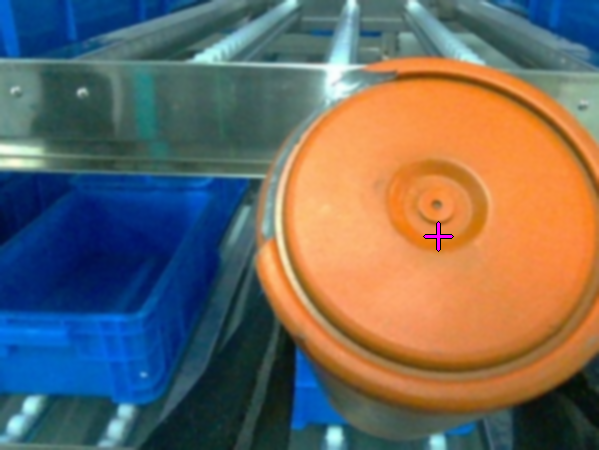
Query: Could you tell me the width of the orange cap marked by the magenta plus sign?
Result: 1.7 inches
